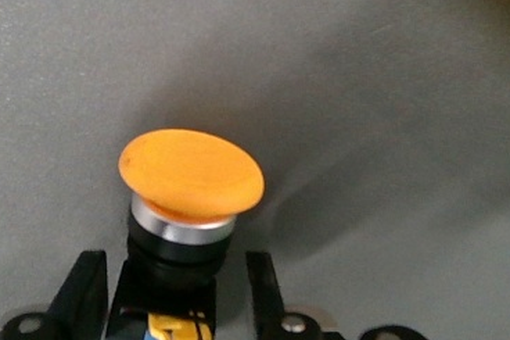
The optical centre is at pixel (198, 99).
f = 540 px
Please provide the camera-relative position of the yellow button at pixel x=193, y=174 as an (x, y, z) triple in inches, using the convention x right, y up, z backward. (-0.1, -0.8, -5.4)
